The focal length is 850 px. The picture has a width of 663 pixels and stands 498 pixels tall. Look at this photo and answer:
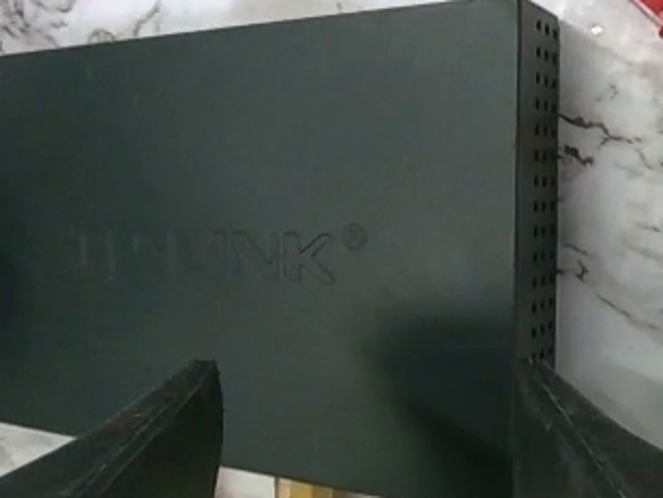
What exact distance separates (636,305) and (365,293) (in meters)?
0.055

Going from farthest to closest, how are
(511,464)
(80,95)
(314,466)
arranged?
(80,95), (314,466), (511,464)

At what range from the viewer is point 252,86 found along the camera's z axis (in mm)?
183

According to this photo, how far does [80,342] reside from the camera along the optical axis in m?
0.216

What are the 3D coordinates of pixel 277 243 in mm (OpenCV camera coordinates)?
(-11, -1, 181)

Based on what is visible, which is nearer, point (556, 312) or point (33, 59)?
point (556, 312)

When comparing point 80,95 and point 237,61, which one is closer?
point 237,61

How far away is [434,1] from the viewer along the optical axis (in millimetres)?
187

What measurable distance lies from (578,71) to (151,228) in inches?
4.03

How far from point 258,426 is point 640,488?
114 mm

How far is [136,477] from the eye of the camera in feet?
0.333

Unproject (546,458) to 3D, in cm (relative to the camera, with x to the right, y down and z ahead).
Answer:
(2.9, 2.8, 11.0)

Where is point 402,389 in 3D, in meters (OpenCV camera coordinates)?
(0.014, 0.028, 0.167)

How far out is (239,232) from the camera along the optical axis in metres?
0.187

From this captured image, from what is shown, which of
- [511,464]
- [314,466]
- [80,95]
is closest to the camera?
[511,464]

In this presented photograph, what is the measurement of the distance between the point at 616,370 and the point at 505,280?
3.6 centimetres

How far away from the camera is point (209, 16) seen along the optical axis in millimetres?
222

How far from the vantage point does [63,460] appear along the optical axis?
0.331 feet

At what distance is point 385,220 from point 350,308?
20mm

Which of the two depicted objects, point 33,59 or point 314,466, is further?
point 33,59

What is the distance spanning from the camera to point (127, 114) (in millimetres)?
203

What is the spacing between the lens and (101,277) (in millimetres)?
211

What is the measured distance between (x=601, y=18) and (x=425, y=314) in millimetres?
70
